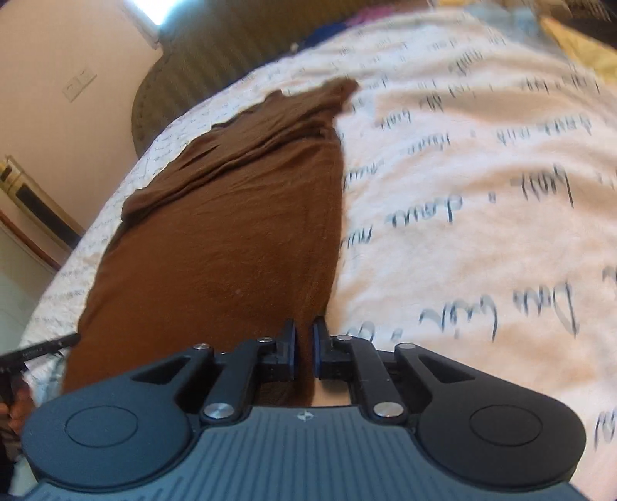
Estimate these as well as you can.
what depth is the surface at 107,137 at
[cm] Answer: About 97.2 cm.
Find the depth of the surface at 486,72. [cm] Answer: About 18.2 cm.
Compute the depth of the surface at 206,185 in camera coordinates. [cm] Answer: About 35.4 cm.
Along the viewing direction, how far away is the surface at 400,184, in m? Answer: About 0.178 m.
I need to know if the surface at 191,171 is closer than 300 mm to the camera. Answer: No.
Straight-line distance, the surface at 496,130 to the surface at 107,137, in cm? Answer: About 137.8 cm.
